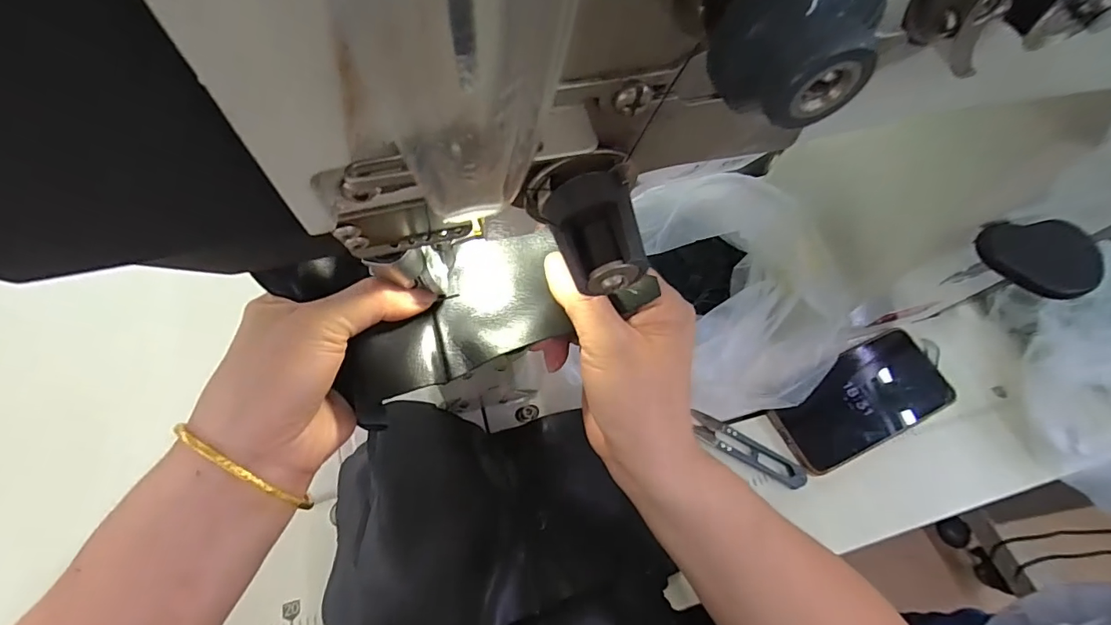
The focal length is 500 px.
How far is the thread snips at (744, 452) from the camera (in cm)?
40.4
